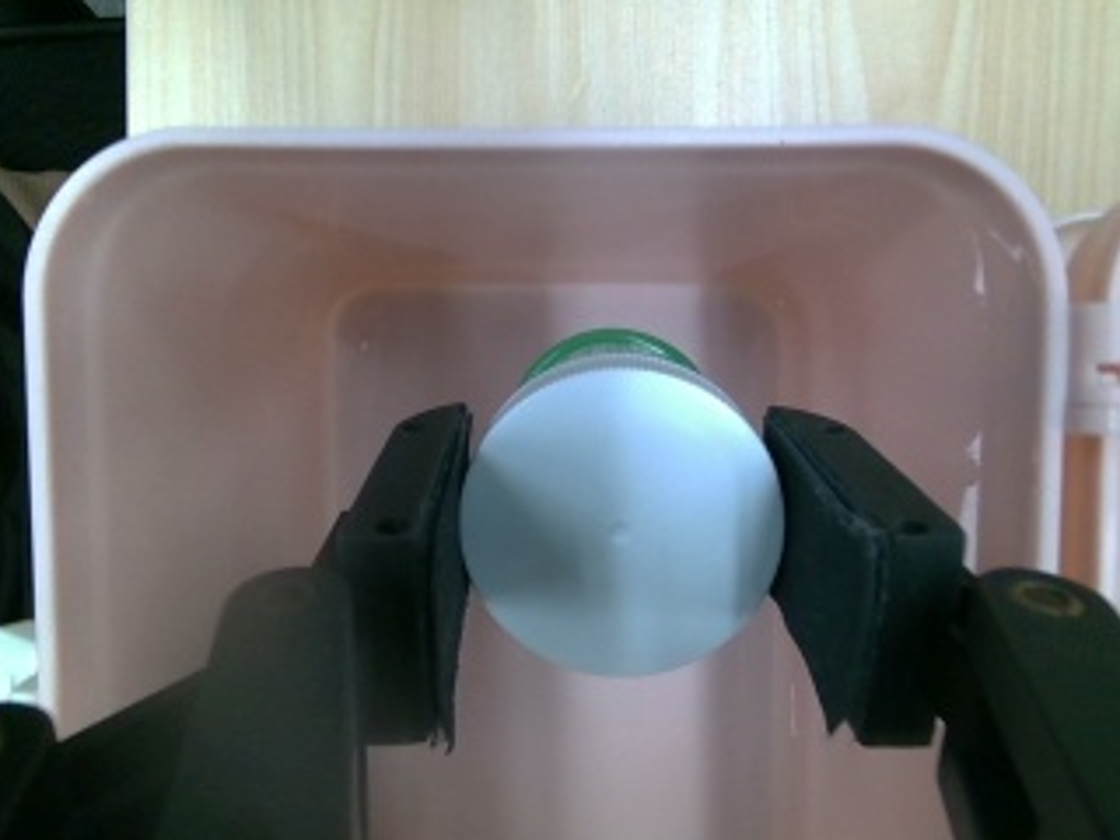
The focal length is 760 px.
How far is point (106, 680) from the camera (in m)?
0.13
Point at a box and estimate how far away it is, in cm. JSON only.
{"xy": [299, 285], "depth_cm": 20.8}
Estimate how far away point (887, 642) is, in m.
0.07
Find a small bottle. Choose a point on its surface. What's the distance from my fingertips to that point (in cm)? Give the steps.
Where the fingertips would meet: pixel (607, 478), depth ≈ 11.2 cm
Small bottle: pixel (624, 491), depth ≈ 8.9 cm
Forward = object depth − fingertip depth = 8.9 − 11.2 = -2.3 cm
Right of the fingertips ≈ 0.0 cm
Down from the fingertips ≈ 0.0 cm
Distance = √(forward² + right² + down²) = √((-2.3)² + 0.0² + 0.0²) = 2.3 cm
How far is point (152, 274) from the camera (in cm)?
13.8
